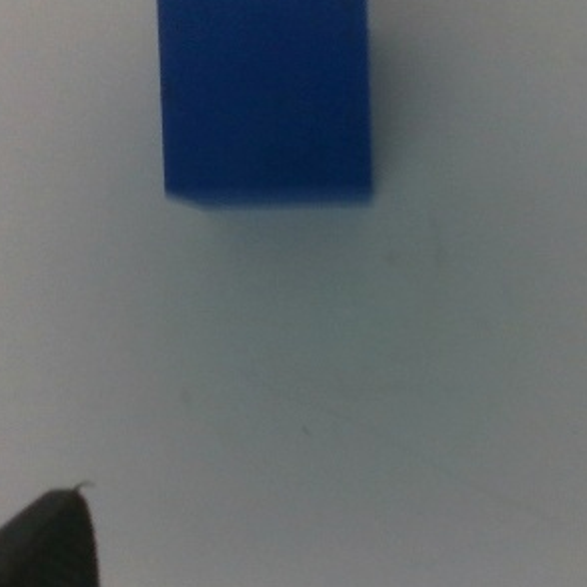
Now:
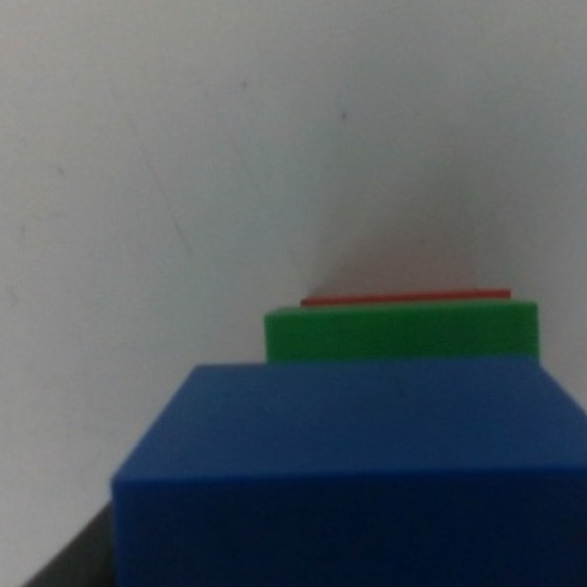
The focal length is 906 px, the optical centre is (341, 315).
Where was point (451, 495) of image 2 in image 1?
moved
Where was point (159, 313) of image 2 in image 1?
out of view
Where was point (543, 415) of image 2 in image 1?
on the gripper
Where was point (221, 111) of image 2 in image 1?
out of view
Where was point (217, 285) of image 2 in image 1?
out of view
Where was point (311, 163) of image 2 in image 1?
out of view
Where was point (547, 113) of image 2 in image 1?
out of view
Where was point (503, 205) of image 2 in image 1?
out of view
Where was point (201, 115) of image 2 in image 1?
out of view
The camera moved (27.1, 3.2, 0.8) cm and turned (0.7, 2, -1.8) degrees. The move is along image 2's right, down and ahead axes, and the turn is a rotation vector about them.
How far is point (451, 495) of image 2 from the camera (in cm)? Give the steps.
Match in image 1: it moved, so can't triangulate
Depth by eye ≈ 9.4 cm
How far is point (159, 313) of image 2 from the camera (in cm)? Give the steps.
Match in image 1: out of view, so can't triangulate
Depth by eye ≈ 26.1 cm
